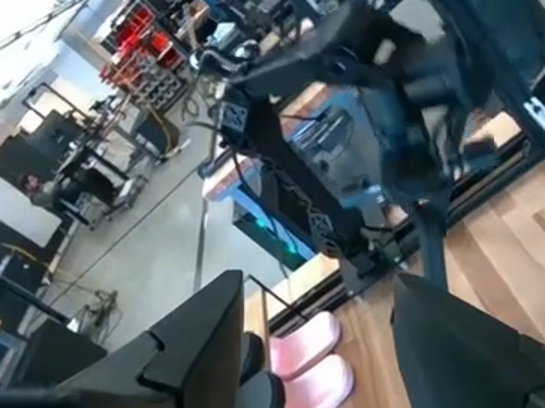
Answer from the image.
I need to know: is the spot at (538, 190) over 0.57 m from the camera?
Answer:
Yes
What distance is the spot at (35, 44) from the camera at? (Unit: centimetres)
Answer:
525.4 cm from the camera.
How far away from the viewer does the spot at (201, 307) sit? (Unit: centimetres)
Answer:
8.4 cm, roughly.
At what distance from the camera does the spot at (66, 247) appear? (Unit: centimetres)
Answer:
Depth: 593.0 cm.
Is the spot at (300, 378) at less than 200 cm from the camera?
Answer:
Yes
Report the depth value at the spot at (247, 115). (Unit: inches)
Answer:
25.7 in, roughly.
